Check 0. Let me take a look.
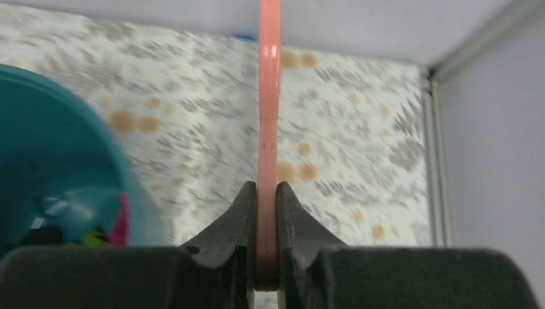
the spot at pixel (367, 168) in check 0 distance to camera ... 544 millimetres
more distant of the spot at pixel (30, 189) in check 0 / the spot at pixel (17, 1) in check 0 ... The spot at pixel (17, 1) in check 0
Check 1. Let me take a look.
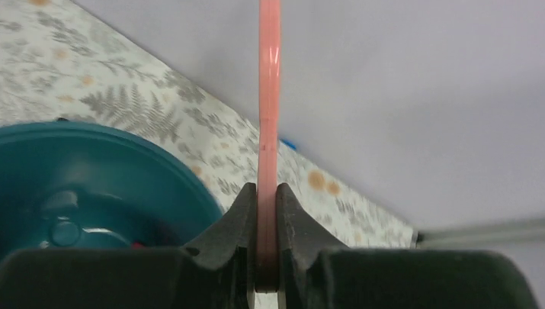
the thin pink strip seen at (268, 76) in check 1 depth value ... 142 millimetres
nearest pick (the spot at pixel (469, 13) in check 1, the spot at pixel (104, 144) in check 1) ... The spot at pixel (104, 144) in check 1
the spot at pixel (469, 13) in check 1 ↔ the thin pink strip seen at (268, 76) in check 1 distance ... 288 millimetres
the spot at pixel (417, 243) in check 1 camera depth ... 730 millimetres
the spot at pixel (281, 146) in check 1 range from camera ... 638 millimetres
